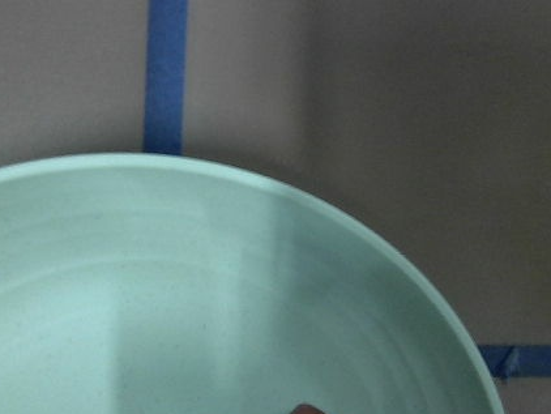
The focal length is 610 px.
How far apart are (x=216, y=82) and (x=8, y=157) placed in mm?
56

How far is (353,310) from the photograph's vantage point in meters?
0.16

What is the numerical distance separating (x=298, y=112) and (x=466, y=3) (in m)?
0.06

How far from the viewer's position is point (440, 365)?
6.05 inches

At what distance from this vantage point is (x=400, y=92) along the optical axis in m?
0.17

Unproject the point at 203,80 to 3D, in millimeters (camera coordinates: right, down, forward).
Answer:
(-19, -33, 161)

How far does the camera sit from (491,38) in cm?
17.3

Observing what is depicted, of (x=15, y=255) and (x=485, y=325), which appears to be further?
(x=485, y=325)

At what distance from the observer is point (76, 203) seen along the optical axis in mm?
138

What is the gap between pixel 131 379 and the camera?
158 millimetres

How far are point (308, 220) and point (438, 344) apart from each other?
0.154ft

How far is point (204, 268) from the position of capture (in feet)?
0.51

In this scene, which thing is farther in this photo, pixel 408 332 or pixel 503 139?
pixel 503 139

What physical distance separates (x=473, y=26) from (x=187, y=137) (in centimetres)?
8.5

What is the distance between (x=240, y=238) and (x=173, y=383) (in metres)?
0.04

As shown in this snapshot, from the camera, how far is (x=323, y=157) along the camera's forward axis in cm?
16.7

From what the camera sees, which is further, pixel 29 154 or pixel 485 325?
pixel 485 325

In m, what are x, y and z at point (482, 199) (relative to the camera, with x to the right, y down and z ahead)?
(0.060, -0.002, 0.175)

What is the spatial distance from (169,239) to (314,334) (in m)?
0.05

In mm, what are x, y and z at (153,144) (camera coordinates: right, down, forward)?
(-32, -16, 160)

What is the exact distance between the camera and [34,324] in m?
0.15
